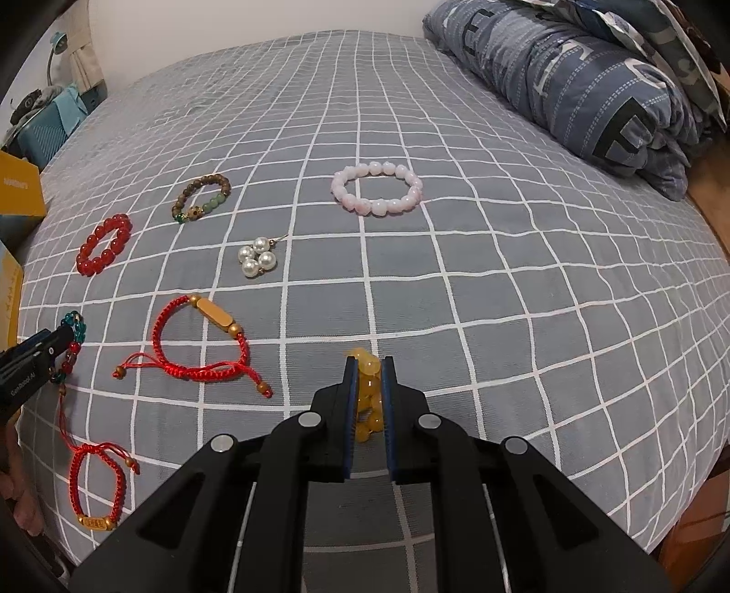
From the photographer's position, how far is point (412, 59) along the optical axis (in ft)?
1.874

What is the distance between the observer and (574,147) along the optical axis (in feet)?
1.104

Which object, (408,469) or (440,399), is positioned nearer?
(408,469)

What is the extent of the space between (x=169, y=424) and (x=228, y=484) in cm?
10.0

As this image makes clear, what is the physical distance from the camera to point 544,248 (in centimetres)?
18.9

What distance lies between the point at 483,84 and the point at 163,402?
0.838 meters

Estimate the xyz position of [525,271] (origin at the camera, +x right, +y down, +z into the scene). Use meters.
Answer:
(0.108, -0.018, 0.178)

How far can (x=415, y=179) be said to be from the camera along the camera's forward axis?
21.2 centimetres

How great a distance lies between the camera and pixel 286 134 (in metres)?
0.286

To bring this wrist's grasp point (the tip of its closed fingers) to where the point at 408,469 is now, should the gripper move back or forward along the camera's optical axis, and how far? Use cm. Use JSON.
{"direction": "back", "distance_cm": 6.8}

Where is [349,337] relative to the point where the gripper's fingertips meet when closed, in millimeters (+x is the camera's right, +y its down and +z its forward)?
(-13, -15, 20)

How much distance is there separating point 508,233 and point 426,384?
0.447ft

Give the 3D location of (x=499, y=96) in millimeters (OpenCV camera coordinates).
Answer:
(299, -472, 487)

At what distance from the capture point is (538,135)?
1.202 ft

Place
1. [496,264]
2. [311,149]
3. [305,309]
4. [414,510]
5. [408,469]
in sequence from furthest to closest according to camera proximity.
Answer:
[311,149], [496,264], [305,309], [414,510], [408,469]

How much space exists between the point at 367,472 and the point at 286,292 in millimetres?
109

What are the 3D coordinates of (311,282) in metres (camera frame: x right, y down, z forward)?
(-0.037, -0.009, 0.165)

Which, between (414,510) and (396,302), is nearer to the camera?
(414,510)

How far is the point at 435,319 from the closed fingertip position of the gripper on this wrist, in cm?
5.0

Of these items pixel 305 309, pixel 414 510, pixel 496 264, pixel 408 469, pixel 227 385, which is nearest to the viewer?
pixel 408 469

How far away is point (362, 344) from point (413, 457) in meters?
0.086

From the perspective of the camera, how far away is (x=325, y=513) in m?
0.098

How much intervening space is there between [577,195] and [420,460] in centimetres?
31.0

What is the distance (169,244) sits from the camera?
0.176m

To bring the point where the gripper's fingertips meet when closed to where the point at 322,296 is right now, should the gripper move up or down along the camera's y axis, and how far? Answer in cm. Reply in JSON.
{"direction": "up", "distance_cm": 3.7}

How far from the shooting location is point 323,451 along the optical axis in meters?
0.066
